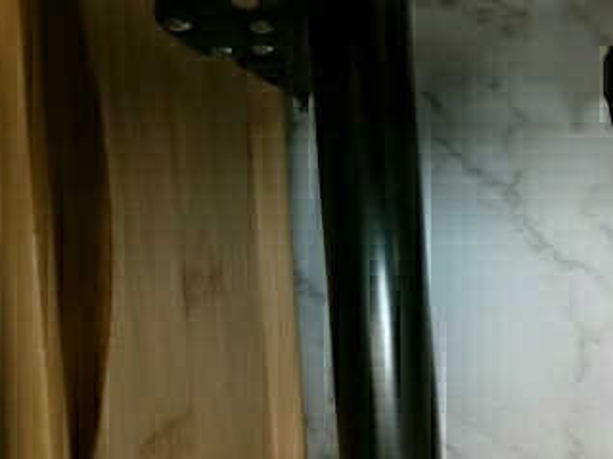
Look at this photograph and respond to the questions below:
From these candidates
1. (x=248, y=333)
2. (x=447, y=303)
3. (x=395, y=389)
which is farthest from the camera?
(x=447, y=303)

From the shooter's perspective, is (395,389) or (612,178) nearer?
(395,389)

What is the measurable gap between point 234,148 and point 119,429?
0.272 feet

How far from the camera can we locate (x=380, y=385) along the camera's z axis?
0.117 m

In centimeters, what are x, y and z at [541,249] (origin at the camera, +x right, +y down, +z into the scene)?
(7.7, 0.7, 19.1)

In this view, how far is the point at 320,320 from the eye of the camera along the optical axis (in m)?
0.215

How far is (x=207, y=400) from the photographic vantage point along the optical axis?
0.509 ft

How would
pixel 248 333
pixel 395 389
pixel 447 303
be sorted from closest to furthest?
pixel 395 389 < pixel 248 333 < pixel 447 303

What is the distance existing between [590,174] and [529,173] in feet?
0.062

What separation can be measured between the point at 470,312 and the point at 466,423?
38mm

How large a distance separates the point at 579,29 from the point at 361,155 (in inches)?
4.50

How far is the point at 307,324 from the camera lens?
216 millimetres

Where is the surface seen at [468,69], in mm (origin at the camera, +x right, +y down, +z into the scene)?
(54, -54, 196)

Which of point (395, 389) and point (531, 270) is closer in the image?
point (395, 389)

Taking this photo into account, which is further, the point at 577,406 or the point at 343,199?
the point at 577,406

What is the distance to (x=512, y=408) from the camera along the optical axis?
0.196m

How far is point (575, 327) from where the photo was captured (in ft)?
0.620

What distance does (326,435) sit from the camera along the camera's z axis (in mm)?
215

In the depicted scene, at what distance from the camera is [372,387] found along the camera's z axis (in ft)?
0.386

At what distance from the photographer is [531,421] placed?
194 millimetres

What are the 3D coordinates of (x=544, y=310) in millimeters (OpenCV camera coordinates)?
(79, 27, 191)

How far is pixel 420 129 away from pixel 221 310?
0.092 metres

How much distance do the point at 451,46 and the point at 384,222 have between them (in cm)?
10.6
